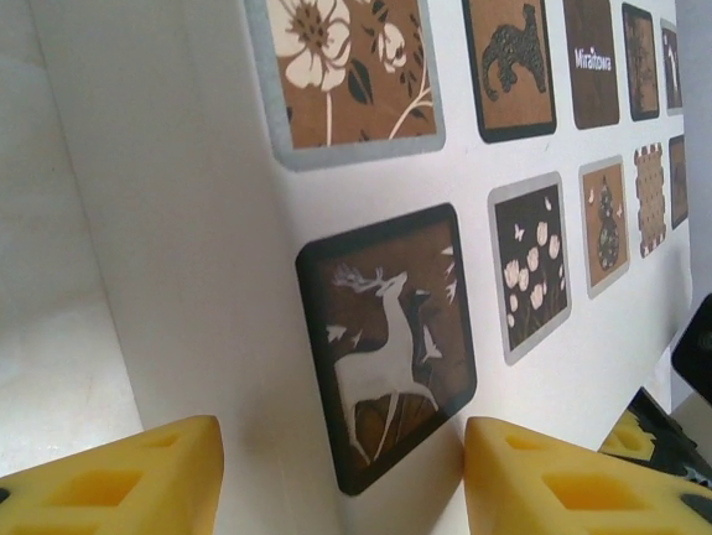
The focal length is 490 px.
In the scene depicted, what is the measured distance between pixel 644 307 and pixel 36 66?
212mm

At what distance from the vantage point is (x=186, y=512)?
0.242ft

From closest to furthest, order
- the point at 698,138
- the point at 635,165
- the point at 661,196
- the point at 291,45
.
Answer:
the point at 291,45 → the point at 635,165 → the point at 661,196 → the point at 698,138

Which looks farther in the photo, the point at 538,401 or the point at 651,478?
the point at 538,401

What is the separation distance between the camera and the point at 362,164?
7.5 centimetres

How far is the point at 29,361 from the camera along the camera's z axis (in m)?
0.113

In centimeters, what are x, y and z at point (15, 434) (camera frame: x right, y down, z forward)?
(-8.0, 3.9, 11.1)

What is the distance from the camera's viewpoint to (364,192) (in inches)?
2.99

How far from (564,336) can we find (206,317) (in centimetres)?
9.4

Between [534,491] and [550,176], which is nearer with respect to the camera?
[534,491]

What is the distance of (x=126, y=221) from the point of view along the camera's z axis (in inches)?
4.11

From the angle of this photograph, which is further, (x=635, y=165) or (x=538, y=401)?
(x=635, y=165)

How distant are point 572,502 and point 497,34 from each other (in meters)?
0.091

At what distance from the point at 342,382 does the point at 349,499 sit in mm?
19

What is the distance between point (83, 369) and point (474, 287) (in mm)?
99

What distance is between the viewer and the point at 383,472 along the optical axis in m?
0.079

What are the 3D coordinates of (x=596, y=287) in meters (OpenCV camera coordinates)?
(0.073, 0.006, 0.150)

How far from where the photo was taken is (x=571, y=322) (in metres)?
0.137

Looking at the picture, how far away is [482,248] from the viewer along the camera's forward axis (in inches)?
3.97

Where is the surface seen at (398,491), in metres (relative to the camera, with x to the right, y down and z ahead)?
(0.007, 0.038, 0.082)

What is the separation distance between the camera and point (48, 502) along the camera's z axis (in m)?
0.061

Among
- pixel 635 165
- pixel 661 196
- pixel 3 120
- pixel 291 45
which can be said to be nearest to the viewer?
pixel 291 45

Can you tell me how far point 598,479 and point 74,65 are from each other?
0.415 feet
